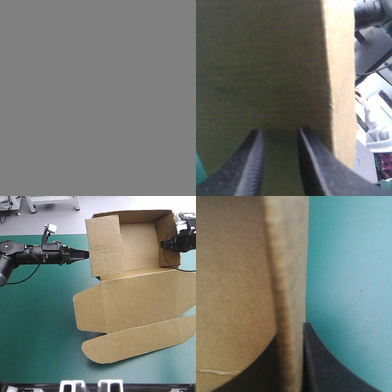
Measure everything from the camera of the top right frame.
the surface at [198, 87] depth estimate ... 0.121 metres
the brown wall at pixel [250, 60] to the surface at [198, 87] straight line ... 0.040 metres
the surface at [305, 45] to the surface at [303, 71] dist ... 0.013 metres
